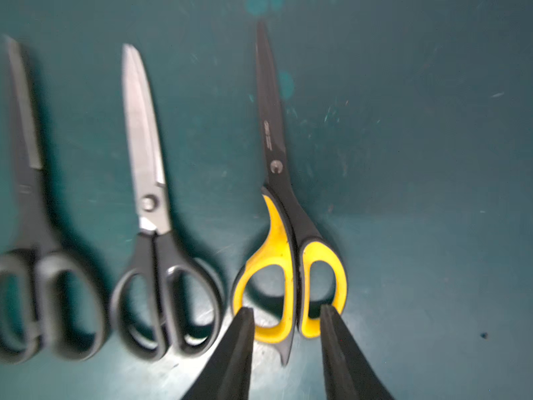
If the goal is to get the large black scissors at pixel (x=38, y=261) farther from the photo's vertical midline, should I tap its left or right side? Format: JSON
Answer: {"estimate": "right"}
Sliding the large black scissors at pixel (x=38, y=261) toward the overlying yellow scissors at pixel (x=293, y=246)? Push it right or left, as the camera sees it? Format: JSON
Answer: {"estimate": "right"}
